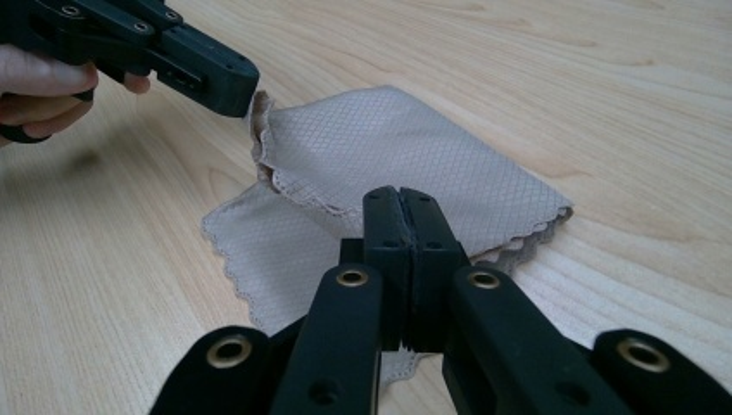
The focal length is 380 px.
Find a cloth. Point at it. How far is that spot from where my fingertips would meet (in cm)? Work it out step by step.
Where the fingertips would meet: pixel (395, 229), depth ≈ 11.2 cm
Cloth: pixel (365, 140), depth ≈ 20.2 cm
Ahead = object depth - fingertip depth = 20.2 - 11.2 = 9.0 cm
Right of the fingertips ≈ -0.9 cm
Down from the fingertips ≈ -4.2 cm
Distance = sqrt(ahead^2 + right^2 + down^2) = sqrt(9.0^2 + (-0.9)^2 + (-4.2)^2) = 10.0 cm
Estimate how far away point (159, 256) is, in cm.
19.0
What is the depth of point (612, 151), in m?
0.182
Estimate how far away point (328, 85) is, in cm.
25.1
